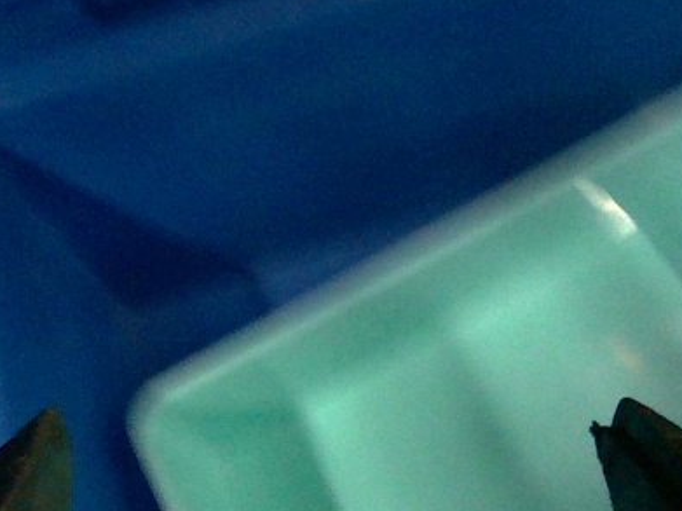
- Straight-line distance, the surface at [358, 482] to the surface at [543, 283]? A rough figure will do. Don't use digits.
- Five inches.
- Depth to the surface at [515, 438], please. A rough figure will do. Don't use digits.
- Thirteen inches.
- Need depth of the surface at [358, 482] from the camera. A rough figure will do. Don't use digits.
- Thirteen inches.
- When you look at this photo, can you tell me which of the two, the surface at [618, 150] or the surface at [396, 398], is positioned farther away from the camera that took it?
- The surface at [396, 398].
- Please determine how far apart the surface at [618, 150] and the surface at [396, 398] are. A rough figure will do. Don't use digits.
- Six inches.
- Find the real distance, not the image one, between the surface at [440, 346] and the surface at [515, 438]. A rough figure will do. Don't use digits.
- Two inches.
